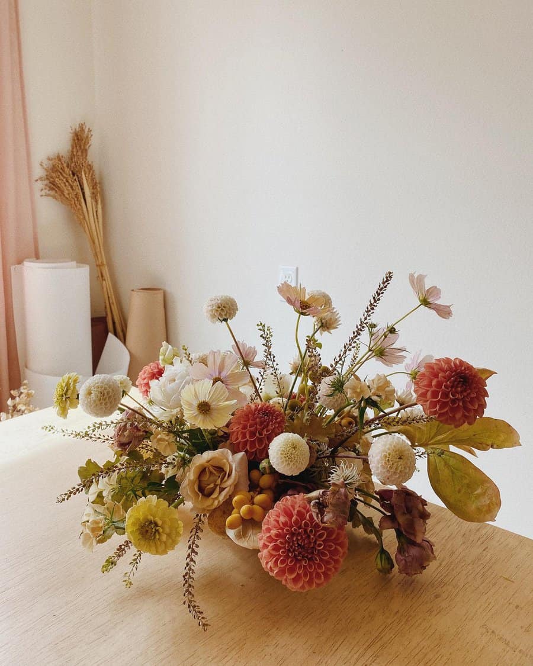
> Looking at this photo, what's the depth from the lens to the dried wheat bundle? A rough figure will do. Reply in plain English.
It's 3032 millimeters away.
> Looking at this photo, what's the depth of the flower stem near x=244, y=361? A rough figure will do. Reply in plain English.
It's 1189 millimeters away.
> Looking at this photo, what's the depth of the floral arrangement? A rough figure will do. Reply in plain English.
It's 1041 millimeters away.
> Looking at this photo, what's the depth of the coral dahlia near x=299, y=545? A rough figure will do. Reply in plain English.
It's 1004 millimeters away.
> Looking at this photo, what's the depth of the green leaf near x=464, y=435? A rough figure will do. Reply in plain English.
It's 1103 millimeters away.
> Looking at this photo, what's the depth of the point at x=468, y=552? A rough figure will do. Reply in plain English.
It's 1160 millimeters away.
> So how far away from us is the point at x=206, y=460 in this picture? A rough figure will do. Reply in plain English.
I'd say 1090 millimeters.
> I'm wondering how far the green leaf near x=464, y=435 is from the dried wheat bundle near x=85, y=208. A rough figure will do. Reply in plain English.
My estimate is 2189 millimeters.
